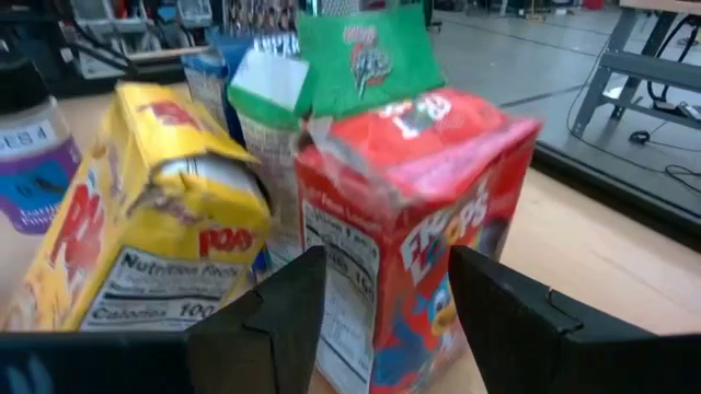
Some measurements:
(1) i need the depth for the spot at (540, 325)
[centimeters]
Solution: Around 6.2 centimeters
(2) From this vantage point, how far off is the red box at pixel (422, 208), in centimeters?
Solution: Around 8.2 centimeters
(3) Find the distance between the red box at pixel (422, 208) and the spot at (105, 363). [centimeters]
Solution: Around 6.4 centimeters
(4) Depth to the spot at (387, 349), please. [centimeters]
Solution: Around 11.3 centimeters
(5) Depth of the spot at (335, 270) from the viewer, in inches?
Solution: Around 4.1 inches
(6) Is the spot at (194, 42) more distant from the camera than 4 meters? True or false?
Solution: False
